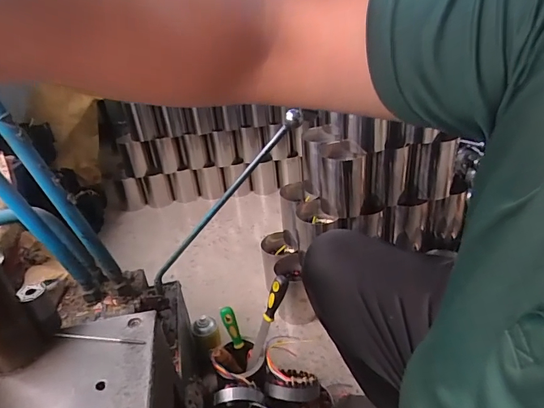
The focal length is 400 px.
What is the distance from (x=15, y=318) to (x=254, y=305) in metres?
0.765

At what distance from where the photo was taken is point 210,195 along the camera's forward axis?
1853mm

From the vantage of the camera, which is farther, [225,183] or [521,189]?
[225,183]

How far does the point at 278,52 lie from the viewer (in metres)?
0.310

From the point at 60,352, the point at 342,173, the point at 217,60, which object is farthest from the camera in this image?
the point at 342,173

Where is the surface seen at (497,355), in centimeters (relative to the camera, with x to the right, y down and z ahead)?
(15.5, 10.4, 27.5)

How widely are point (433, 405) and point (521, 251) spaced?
0.182m

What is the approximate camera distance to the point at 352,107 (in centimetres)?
31.7

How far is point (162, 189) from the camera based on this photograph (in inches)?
70.77

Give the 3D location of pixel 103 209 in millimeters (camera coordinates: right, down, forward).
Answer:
(-726, 26, 1720)

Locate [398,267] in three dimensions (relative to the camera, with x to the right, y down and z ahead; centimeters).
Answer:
(18.7, 9.3, 59.0)

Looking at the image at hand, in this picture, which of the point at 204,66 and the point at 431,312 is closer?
the point at 204,66

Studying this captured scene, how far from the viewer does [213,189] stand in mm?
1845

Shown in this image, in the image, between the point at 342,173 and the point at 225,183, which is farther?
the point at 225,183

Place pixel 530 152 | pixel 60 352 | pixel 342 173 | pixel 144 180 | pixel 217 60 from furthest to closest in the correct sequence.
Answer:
1. pixel 144 180
2. pixel 342 173
3. pixel 60 352
4. pixel 217 60
5. pixel 530 152

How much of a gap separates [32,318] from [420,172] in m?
0.896

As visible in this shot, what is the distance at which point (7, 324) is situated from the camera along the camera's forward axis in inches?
20.26

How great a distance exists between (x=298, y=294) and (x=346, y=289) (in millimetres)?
504

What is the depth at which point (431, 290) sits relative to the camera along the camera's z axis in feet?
1.882

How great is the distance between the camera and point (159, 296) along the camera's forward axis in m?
0.778

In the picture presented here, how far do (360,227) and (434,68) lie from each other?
78.3cm

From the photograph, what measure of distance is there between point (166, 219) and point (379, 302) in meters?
1.307

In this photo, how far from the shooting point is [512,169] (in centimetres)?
26.1
